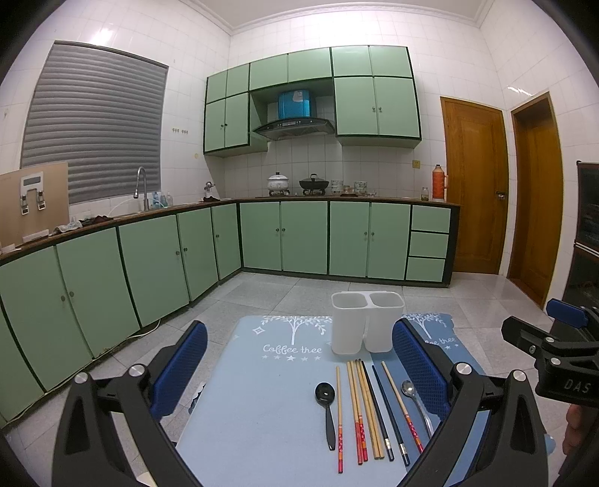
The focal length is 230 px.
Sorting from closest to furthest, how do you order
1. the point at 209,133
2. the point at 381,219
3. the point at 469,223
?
the point at 381,219, the point at 469,223, the point at 209,133

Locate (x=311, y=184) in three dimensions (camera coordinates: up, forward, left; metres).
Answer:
(0.688, 2.170, -0.115)

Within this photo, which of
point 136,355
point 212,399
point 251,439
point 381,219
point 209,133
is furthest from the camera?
point 209,133

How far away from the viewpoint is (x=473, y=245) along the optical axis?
2.098 meters

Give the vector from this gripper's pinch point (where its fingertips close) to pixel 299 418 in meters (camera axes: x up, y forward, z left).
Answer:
(-0.231, 0.174, 0.000)

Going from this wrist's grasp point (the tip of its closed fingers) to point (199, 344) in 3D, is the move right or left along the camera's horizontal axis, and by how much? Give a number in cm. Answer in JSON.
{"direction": "left", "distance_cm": 5.0}

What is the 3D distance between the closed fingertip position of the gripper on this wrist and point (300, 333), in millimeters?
440

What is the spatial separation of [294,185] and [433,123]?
1.785 meters

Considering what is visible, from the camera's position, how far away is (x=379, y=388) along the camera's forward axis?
0.355m

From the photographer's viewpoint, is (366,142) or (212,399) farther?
(366,142)

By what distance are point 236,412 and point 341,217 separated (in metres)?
1.836

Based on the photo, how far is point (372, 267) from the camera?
2.016m

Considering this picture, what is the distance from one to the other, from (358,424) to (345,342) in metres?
0.191

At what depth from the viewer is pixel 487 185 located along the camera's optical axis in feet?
6.091

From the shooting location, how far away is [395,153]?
2133mm

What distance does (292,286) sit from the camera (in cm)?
208.5

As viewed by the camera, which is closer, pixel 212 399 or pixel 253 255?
pixel 212 399

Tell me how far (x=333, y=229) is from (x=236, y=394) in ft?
5.909

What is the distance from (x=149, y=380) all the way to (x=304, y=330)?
0.518m

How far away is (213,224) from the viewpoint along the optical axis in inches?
75.80

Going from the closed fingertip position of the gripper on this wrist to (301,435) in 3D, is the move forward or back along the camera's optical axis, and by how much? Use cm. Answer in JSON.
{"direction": "forward", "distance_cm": 14.0}

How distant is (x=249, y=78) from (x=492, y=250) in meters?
3.410

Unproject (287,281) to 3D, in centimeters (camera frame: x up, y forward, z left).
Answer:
(-26.1, 219.7, 11.7)

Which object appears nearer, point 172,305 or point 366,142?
point 172,305

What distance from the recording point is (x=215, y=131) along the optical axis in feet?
7.291

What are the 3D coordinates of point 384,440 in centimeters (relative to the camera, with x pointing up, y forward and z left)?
(-27.8, 24.1, -12.7)

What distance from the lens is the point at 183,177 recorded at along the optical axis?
2.126 metres
